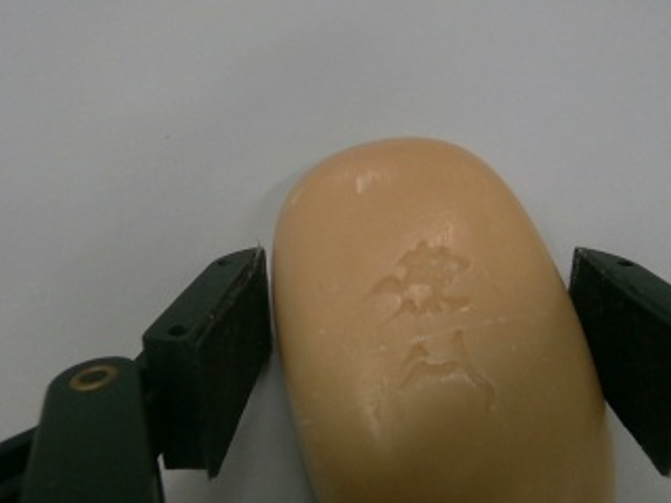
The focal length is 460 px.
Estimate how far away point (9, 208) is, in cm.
11.5
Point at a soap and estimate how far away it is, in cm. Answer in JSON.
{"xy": [441, 380], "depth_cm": 6.7}
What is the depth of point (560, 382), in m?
0.071
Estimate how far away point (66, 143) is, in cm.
12.2
